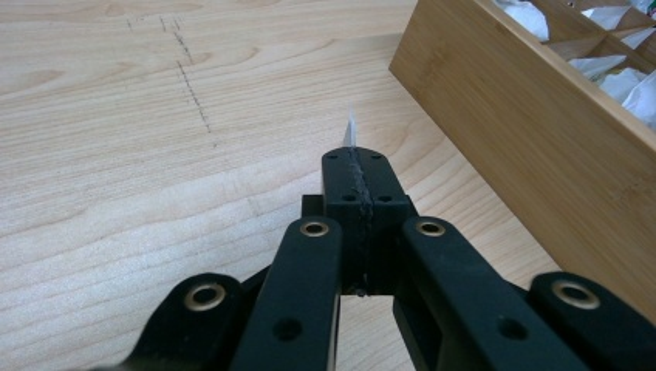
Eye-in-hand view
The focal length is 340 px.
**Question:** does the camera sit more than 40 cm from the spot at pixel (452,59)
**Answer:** no

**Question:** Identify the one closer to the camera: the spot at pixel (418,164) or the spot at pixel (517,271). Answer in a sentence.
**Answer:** That would be the spot at pixel (517,271).

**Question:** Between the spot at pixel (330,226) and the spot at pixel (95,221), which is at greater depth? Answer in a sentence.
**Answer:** It would be the spot at pixel (95,221).

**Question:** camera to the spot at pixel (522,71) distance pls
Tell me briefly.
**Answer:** Roughly 17.2 cm from the viewpoint.

